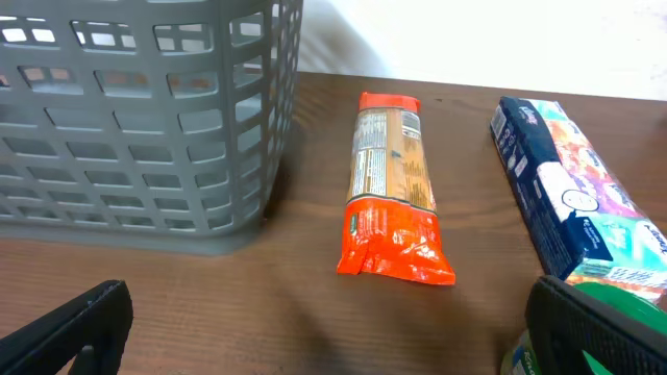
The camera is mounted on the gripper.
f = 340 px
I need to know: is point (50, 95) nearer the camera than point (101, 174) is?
Yes.
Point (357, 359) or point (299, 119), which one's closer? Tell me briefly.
I'd say point (357, 359).
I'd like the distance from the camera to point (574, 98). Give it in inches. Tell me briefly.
Depth: 22.5 inches.
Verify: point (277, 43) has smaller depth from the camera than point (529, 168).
Yes.
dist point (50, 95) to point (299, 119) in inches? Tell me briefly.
Roughly 12.6 inches.
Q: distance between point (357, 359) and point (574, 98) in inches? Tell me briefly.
About 23.2 inches.
